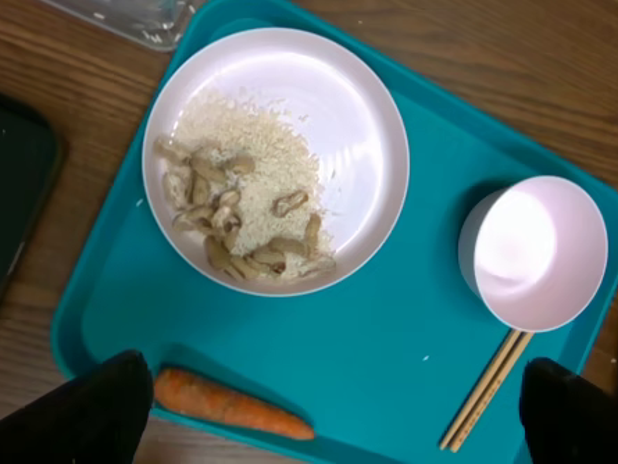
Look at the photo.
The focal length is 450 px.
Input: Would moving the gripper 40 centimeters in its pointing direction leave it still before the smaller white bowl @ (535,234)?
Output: nope
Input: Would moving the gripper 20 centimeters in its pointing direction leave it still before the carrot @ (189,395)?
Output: nope
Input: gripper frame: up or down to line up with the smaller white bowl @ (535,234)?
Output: In the gripper frame, the vertical direction toward the smaller white bowl @ (535,234) is down.
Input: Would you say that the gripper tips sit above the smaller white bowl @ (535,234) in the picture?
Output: Nope.
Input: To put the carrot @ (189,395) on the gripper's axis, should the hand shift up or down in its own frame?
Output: In the end effector's frame, pointing straight at the carrot @ (189,395) requires the gripper to move down.
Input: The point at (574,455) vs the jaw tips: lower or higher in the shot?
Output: The point at (574,455) is lower in the shot.
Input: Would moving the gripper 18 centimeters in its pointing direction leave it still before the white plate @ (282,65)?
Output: yep
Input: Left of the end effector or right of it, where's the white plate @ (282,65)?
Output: Left, I think.
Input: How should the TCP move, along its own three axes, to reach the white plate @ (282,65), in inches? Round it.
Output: The fingertips will meet the white plate @ (282,65) after a gripper-frame move of 2 inches left, 1 inch up and 10 inches forward.
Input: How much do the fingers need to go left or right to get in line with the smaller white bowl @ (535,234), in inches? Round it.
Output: For the smaller white bowl @ (535,234): 7 inches right.
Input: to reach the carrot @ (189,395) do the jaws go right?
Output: nope
